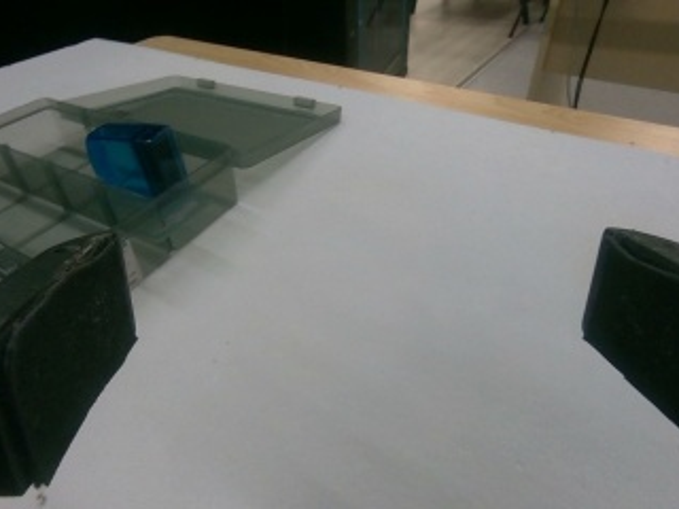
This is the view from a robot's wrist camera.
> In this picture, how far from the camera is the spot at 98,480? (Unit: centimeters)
17.1 cm
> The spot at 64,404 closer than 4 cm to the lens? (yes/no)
no
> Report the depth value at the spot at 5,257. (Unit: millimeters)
218 mm
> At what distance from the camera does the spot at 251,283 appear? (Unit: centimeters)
25.1 cm
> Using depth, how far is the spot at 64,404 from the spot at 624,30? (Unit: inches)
59.9 in
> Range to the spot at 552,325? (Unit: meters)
0.219 m
